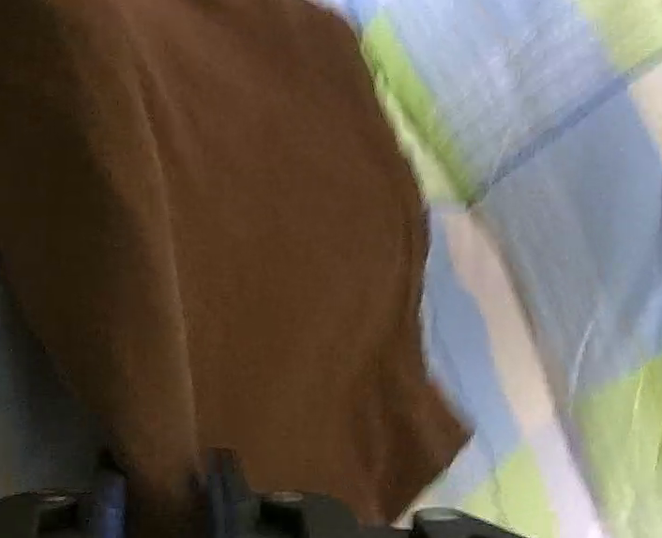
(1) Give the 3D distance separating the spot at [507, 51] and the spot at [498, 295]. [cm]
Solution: 18.0 cm.
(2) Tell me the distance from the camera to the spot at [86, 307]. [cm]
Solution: 13.0 cm.
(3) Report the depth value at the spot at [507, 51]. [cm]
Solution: 49.5 cm.
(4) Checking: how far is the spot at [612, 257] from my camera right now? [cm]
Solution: 47.9 cm.
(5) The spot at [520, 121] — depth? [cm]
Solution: 49.9 cm.
